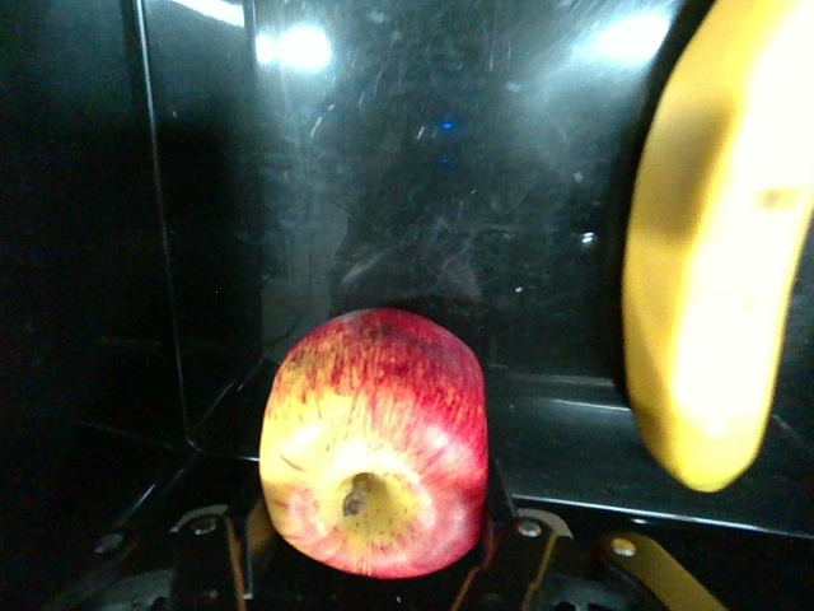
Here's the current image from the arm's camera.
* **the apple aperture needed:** 6.0 cm
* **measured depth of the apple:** 11.9 cm
